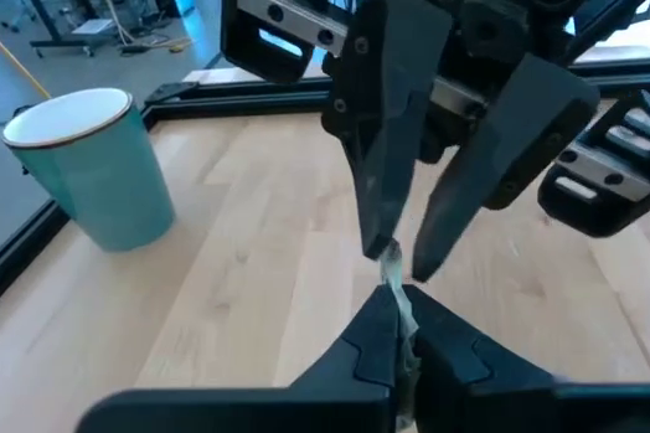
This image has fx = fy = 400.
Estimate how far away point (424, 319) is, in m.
0.083
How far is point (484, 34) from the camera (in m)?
0.135
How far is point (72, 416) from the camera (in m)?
0.247
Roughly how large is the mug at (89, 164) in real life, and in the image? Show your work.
Physical span ≈ 13.4 cm
Opposite edges: (57, 99), (132, 248)
Span in pixels = √((132 − 57)² + (248 − 99)²) = 167 px
